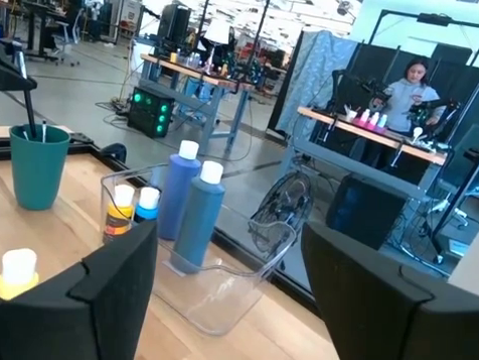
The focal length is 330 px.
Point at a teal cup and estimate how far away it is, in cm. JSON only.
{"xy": [38, 160], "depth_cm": 48.5}
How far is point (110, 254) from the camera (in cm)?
7.8
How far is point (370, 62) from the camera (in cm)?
357.5
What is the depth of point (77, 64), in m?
5.493
